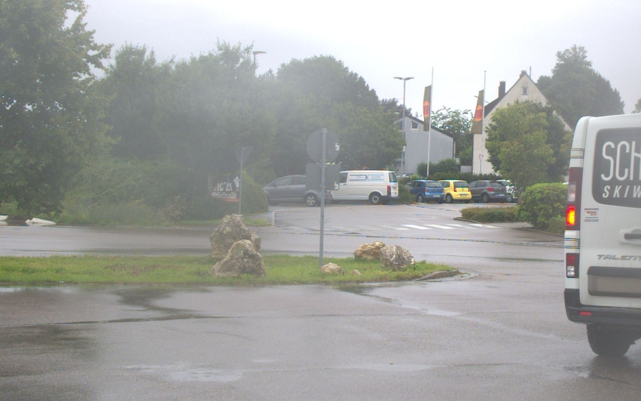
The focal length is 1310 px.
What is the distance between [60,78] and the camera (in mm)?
21928

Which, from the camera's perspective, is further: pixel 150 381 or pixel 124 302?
pixel 124 302

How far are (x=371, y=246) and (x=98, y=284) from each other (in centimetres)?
839

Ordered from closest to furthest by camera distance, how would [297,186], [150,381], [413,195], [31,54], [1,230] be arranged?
[150,381]
[31,54]
[1,230]
[297,186]
[413,195]

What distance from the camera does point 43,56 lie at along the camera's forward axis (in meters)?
21.3

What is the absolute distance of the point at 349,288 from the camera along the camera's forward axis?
18900 mm

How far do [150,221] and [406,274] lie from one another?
25236 millimetres

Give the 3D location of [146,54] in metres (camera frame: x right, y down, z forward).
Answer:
(-7.05, -5.90, 53.25)

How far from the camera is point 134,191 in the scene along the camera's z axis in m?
49.6

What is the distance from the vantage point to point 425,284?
757 inches

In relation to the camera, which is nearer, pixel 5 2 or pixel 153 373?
pixel 153 373

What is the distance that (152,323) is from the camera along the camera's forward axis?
505 inches

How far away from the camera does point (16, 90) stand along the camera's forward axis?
21.1 m

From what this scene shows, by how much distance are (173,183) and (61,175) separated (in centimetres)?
2719

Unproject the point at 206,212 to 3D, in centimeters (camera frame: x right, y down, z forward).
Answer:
(-416, 45, 4805)

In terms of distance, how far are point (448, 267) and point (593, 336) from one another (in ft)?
41.2

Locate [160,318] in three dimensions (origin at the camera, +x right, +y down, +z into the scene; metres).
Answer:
(-1.58, 1.16, 13.01)

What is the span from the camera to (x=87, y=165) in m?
22.2

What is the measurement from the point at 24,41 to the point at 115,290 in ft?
17.6

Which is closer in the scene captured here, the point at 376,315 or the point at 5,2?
the point at 376,315

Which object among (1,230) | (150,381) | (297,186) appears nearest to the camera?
(150,381)

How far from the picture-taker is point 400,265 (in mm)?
20662

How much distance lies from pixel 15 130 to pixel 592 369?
14.0 meters
